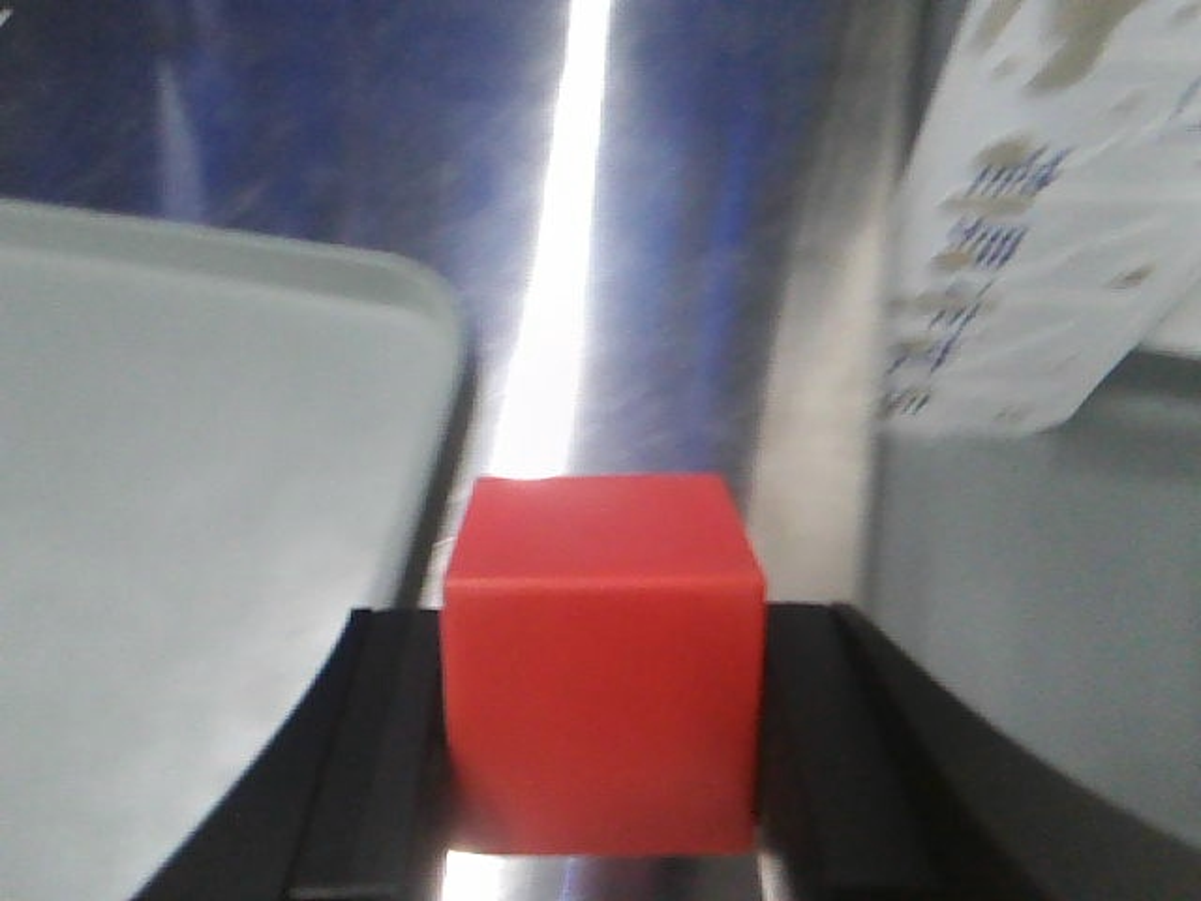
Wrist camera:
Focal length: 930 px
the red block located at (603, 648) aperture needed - 3.5 centimetres.
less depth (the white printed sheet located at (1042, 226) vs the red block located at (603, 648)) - The red block.
